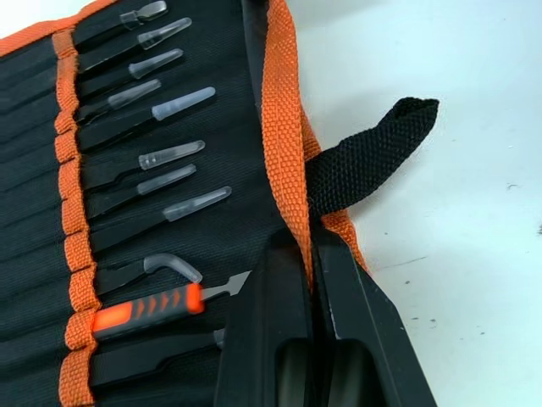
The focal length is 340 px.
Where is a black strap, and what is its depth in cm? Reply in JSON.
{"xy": [370, 152], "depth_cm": 8.9}
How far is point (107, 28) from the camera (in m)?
0.161
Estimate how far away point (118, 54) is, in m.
0.155
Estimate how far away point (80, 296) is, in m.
0.116
